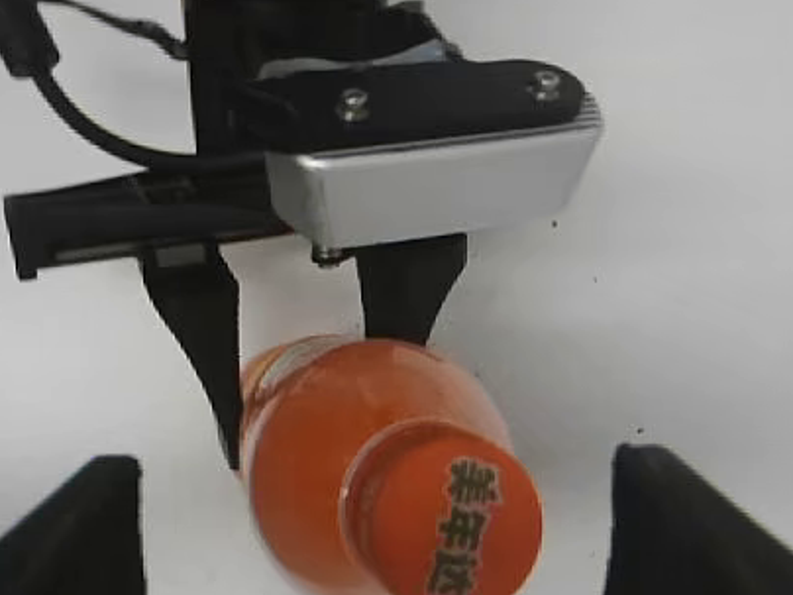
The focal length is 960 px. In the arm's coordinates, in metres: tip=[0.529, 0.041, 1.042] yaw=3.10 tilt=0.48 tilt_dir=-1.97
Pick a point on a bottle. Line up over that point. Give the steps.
Bottle: at (395, 503)
Going straight down, the gripper lands at: (335, 482)
Gap right in the image: about 0.007 m
Gap up in the image: about -0.002 m
Image right, in the arm's axes = (cos(yaw), sin(yaw)) = (cos(3.10), sin(3.10)) = (-0.999, 0.042)
Image up, in the arm's axes = (-sin(yaw), cos(yaw)) = (-0.042, -0.999)
Move = gap right * image right + gap up * image up = 0.007 * (-0.999, 0.042) + (-0.002) * (-0.042, -0.999) = (-0.007, 0.002) m
Target = tip + move = (0.529, 0.041) + (-0.007, 0.002) = (0.522, 0.043) m
Distance to move = sqrt((-0.007)^2 + 0.002^2) = 0.007 m
Lined up already (within 0.02 m)? 0.007 < 0.02, so yes
